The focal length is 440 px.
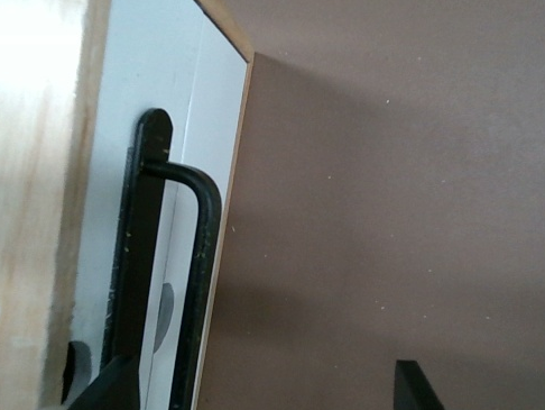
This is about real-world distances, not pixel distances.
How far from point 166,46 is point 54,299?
0.347 ft

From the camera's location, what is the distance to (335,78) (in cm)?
32.5

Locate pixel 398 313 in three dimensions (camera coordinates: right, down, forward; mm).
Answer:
(97, 84, 326)

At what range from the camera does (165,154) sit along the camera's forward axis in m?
0.186

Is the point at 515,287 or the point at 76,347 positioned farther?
the point at 515,287

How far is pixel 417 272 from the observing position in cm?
32.2

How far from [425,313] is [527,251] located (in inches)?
3.45

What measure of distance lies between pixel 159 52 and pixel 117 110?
0.037 m

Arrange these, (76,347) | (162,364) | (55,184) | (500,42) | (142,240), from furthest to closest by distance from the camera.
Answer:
(500,42), (162,364), (142,240), (76,347), (55,184)

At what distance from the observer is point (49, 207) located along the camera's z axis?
5.26 inches

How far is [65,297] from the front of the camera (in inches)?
5.57

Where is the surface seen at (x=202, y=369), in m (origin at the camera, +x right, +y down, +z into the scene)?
(-0.057, 0.135, 0.355)

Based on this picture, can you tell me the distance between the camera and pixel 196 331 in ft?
0.591

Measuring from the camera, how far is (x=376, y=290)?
32.8cm

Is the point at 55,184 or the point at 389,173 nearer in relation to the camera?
the point at 55,184

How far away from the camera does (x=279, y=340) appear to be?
0.343 meters

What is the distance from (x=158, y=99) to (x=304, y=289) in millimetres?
203

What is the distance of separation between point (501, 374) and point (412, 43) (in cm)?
25.6

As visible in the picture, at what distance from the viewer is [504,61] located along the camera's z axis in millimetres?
304

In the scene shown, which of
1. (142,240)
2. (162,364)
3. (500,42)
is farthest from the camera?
(500,42)

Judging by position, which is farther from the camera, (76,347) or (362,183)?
(362,183)

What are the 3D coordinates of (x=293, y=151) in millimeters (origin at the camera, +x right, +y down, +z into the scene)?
(16, -41, 333)

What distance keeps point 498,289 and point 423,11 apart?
0.690ft
